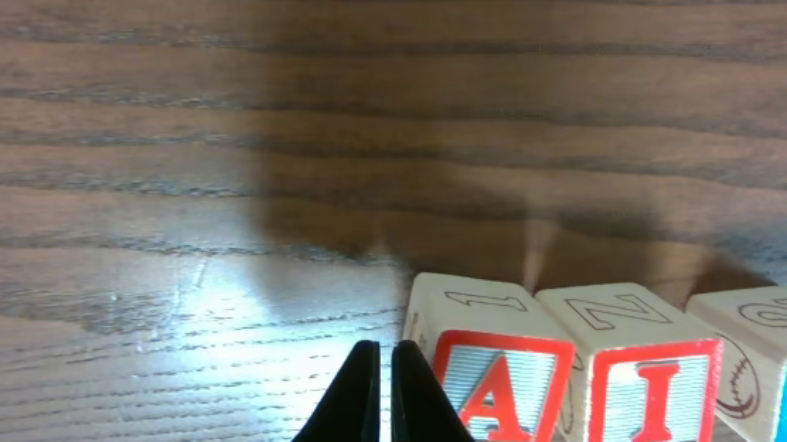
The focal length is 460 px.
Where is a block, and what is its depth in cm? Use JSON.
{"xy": [639, 405], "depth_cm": 9.8}
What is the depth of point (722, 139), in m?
0.12
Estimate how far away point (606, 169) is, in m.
0.12
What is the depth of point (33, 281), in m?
0.11
